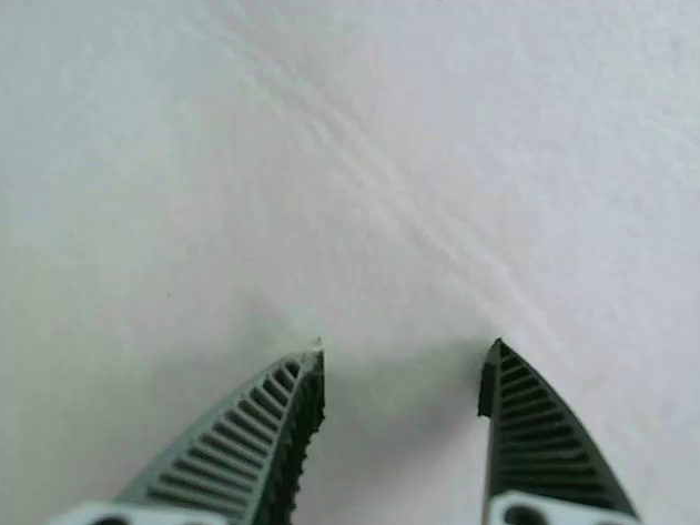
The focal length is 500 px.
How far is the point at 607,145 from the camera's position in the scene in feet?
0.428

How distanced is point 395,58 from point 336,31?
18 mm

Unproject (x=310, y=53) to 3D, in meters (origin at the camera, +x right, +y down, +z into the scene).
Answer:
(-0.011, -0.057, 0.139)

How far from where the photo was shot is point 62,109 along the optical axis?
14.4cm

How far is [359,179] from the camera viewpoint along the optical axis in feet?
0.444

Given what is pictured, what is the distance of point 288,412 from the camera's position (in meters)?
0.100

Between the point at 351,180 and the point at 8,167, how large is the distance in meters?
0.098

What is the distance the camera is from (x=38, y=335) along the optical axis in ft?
0.466

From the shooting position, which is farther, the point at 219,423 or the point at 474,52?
the point at 474,52

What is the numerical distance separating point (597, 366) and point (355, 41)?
0.107m

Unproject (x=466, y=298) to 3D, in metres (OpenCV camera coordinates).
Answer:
(0.031, 0.009, 0.132)

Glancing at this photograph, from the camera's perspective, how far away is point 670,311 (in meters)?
0.127

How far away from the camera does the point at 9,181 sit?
144 millimetres

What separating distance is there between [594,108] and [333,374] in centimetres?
9.8

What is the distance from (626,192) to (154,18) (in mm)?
136

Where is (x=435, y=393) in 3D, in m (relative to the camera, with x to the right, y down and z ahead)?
(0.023, 0.035, 0.132)

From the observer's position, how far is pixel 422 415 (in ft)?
0.435

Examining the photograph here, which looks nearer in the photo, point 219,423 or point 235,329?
point 219,423

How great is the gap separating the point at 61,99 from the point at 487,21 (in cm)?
12.0

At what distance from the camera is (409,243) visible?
0.133 meters
